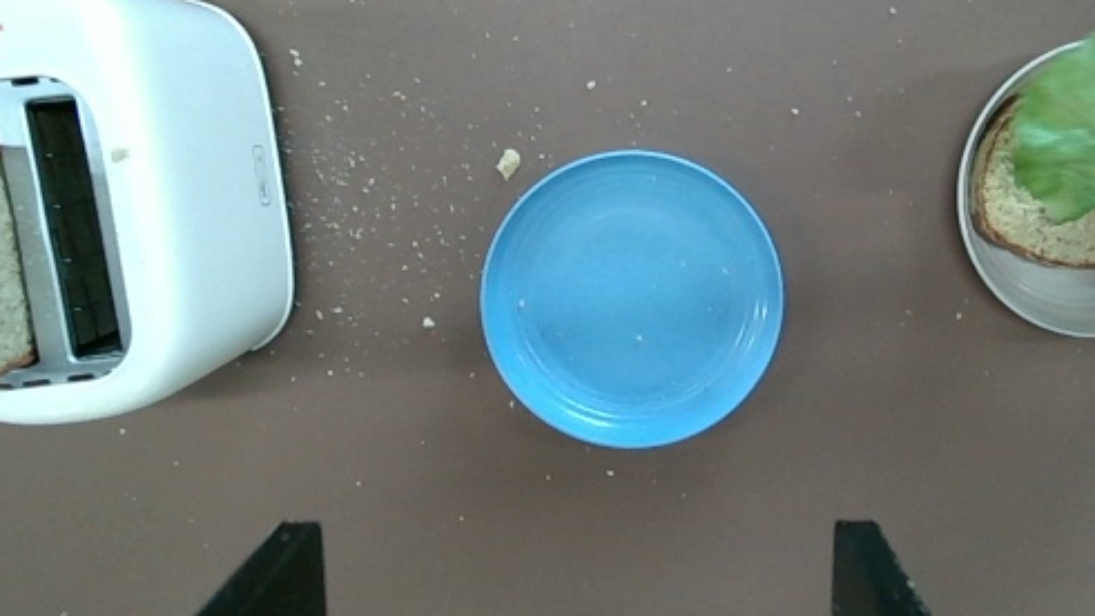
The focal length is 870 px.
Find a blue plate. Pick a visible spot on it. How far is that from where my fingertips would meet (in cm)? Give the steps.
Where the fingertips would meet: at (582, 539), depth ≈ 16.4 cm
Blue plate: at (630, 300), depth ≈ 58.5 cm
Ahead = object depth - fingertip depth = 58.5 - 16.4 = 42.1 cm
Right of the fingertips ≈ 0.6 cm
Down from the fingertips ≈ -0.3 cm
Distance = sqrt(ahead^2 + right^2 + down^2) = sqrt(42.1^2 + 0.6^2 + (-0.3)^2) = 42.1 cm
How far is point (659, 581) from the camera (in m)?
0.61
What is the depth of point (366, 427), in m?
0.60
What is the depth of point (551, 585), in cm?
61.1
